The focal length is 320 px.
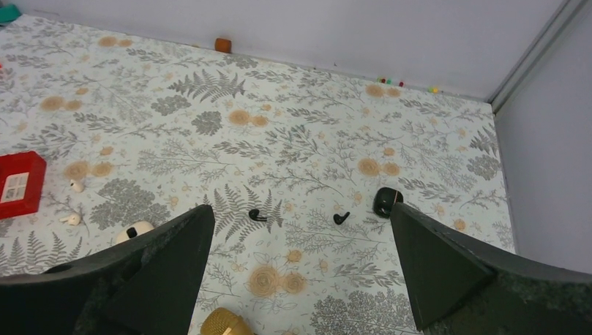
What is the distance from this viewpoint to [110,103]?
0.619 m

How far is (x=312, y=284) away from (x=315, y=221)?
0.318 feet

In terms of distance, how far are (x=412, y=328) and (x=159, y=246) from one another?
1.384 ft

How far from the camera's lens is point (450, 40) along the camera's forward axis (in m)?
0.612

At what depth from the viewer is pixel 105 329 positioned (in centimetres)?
7.0

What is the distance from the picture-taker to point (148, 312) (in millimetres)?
89

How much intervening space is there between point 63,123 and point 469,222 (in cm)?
73.5

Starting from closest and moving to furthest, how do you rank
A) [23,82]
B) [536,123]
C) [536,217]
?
[536,217] → [536,123] → [23,82]

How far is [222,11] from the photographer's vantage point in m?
0.671

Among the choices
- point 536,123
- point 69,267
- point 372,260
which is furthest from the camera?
point 536,123

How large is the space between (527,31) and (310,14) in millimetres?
404

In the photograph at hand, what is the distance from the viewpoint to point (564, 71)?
0.508m

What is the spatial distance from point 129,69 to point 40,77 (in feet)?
0.559

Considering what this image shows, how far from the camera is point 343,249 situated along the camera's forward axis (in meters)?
0.474

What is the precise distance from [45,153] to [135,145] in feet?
0.484

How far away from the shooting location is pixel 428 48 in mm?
635

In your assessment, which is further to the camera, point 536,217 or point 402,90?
point 402,90

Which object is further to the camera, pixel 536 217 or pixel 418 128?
pixel 418 128

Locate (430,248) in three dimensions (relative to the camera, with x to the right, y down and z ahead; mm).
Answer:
(44, 27, 102)

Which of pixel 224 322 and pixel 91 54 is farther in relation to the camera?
pixel 91 54

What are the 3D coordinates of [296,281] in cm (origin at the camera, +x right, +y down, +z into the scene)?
(0.1, 16.1, 44.5)

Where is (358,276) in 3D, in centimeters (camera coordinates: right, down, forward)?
(9.1, 15.7, 45.2)

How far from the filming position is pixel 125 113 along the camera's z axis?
608 millimetres
